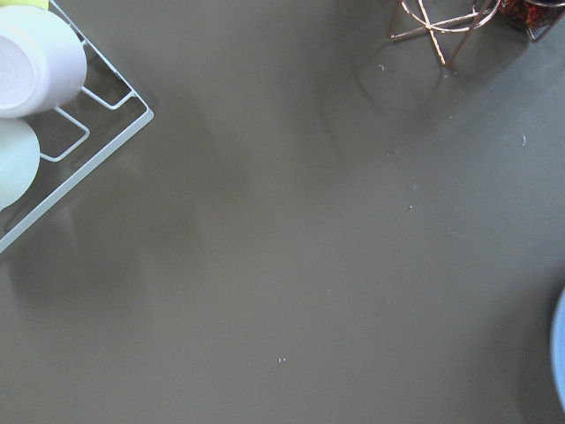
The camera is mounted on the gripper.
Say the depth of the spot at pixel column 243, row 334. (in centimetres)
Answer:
36.2 centimetres
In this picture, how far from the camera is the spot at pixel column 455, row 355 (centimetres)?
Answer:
34.7 centimetres
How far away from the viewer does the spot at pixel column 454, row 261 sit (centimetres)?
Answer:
36.2 centimetres
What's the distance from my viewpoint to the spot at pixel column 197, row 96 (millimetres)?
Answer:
409 millimetres
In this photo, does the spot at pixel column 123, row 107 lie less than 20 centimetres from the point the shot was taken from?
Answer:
no
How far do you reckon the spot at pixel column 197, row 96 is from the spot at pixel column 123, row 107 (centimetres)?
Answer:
7.5 centimetres
